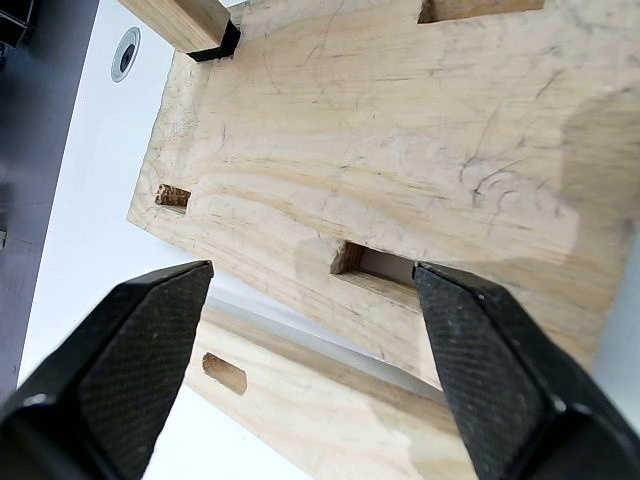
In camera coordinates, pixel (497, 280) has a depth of 8.8 cm.
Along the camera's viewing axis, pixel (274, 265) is 12.9 cm out.
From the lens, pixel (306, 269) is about 12.1 cm away.
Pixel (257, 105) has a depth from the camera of 14.8 cm.
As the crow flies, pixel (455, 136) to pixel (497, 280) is 4.7 cm.
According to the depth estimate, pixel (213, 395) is 14.6 cm from the camera.
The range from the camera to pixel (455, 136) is 9.7 cm.
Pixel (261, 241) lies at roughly 13.6 cm from the camera.
